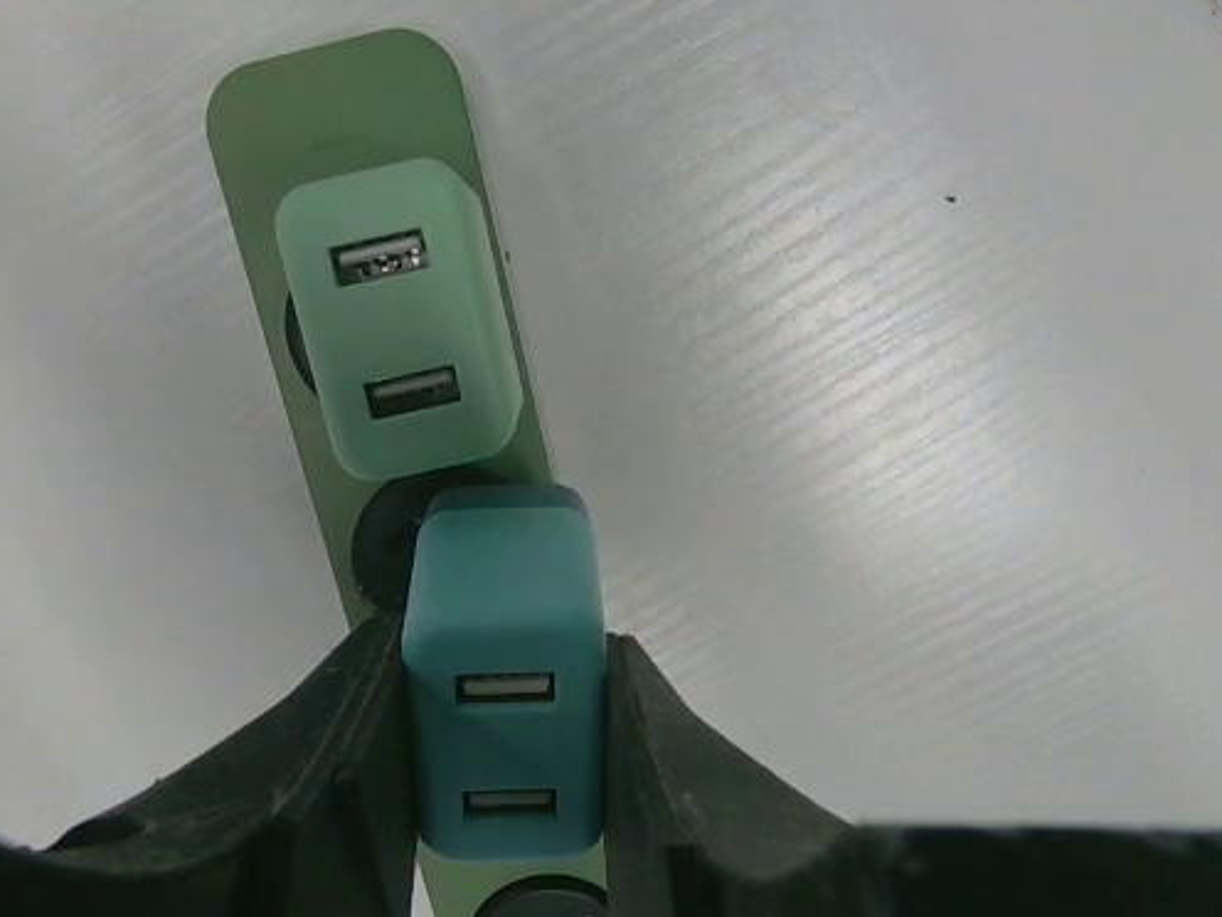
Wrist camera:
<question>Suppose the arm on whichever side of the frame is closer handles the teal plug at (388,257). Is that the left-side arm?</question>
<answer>yes</answer>
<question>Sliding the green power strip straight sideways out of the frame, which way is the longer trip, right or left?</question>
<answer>right</answer>
